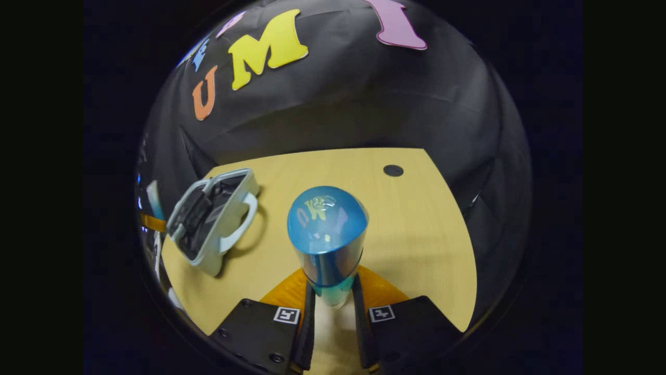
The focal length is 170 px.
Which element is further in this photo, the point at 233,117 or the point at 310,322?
the point at 233,117

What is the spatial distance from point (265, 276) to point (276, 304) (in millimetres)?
223

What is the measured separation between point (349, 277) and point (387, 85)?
23.98 inches

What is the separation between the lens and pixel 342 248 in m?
0.06

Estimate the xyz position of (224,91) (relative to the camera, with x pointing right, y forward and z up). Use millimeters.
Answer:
(-440, 451, 525)

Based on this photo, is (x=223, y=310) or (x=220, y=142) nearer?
(x=223, y=310)

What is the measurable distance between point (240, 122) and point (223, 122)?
87 millimetres

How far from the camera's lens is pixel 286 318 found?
0.209ft

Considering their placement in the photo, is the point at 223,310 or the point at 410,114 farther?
the point at 410,114

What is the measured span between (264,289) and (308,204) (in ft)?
0.89

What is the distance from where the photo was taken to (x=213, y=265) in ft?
0.85

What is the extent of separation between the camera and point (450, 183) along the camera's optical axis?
65.3 cm

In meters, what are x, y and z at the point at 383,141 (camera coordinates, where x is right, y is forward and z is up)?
(0.197, 0.583, 0.261)

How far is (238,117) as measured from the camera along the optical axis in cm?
56.3

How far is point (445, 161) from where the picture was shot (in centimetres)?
57.7

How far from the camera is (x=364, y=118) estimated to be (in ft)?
1.74

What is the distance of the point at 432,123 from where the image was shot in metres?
0.48
